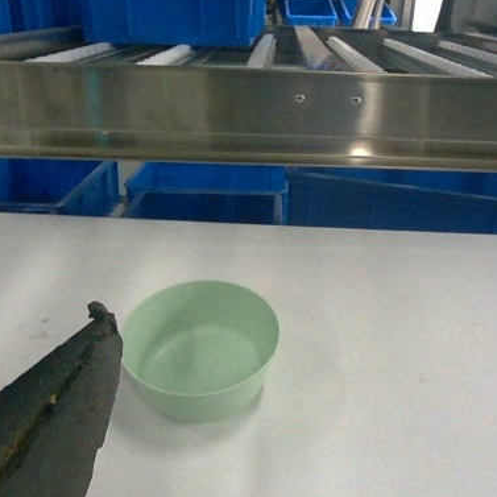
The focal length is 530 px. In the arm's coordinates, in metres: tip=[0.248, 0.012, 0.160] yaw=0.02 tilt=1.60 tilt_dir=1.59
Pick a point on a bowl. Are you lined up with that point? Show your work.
Bowl: at (201, 350)
Where the gripper would land if lowered straight down: below the picture
Offset right in the picture ≈ -0.084 m
Offset up in the picture ≈ 0.256 m
Picture right, in the arm's axes = (cos(yaw), sin(yaw)) = (cos(0.02), sin(0.02)) = (1.000, 0.020)
Picture up, in the arm's axes = (-sin(yaw), cos(yaw)) = (-0.020, 1.000)
Move = offset right × picture right + offset up × picture up = -0.084 × (1.000, 0.020) + 0.256 × (-0.020, 1.000) = (-0.089, 0.254) m
New position = tip + move = (0.248, 0.012) + (-0.089, 0.254) = (0.159, 0.266) m
Length of the move = √((-0.089)² + 0.254²) = 0.269 m
Lined up (within 0.02 m)? 0.269 ≥ 0.02, so no
